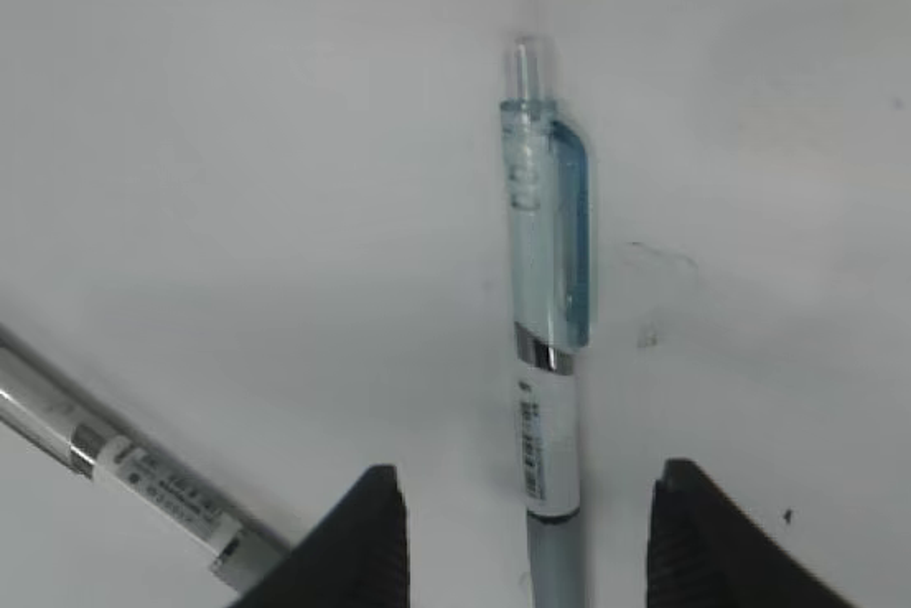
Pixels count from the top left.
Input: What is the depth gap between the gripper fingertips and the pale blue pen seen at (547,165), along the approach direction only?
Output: Approximately 48 millimetres.
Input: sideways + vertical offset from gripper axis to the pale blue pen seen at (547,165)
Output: Right by 6 millimetres and up by 37 millimetres.
